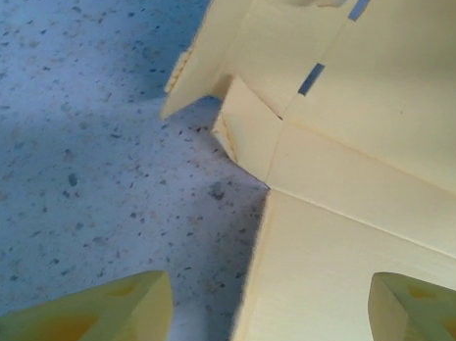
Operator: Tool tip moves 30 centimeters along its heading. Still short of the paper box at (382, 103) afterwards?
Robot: No
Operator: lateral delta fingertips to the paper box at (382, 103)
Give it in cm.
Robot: Right: 5.7 centimeters
